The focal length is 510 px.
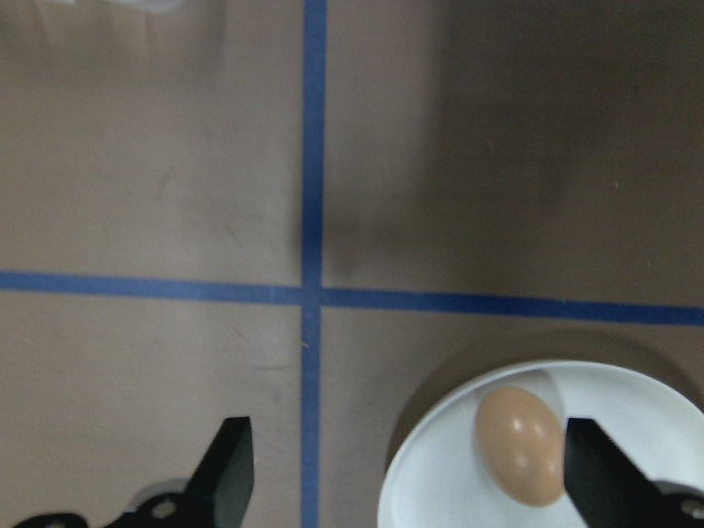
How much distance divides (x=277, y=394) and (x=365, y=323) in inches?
2.43

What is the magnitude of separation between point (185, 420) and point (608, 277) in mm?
231

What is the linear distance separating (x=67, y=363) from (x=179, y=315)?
0.069 meters

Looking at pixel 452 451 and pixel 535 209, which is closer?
pixel 535 209

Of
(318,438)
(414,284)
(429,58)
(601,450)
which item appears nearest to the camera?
(601,450)

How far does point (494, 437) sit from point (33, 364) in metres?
0.245

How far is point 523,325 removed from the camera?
25.5 centimetres

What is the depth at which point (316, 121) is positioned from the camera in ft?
0.755

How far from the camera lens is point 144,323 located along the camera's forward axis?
261 millimetres

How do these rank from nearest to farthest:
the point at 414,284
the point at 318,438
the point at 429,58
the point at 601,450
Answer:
the point at 601,450, the point at 429,58, the point at 414,284, the point at 318,438

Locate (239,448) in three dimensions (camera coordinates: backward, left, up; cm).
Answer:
(-12.8, 3.0, -4.6)

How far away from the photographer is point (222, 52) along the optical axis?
8.76 inches

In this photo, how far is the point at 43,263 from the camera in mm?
253

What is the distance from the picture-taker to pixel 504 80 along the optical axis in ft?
0.732

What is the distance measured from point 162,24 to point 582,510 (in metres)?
0.236

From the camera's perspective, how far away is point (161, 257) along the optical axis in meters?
0.251

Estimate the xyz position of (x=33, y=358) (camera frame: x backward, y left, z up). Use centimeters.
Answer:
(-26.8, 17.0, -5.0)

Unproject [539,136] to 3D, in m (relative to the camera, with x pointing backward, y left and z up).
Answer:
(-0.230, -0.083, 0.057)

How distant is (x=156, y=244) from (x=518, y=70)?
0.610 feet

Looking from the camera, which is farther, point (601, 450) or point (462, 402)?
point (462, 402)

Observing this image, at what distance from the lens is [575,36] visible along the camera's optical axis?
0.217 meters

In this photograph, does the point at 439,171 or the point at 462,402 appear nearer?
the point at 439,171

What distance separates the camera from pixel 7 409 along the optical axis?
0.908 ft
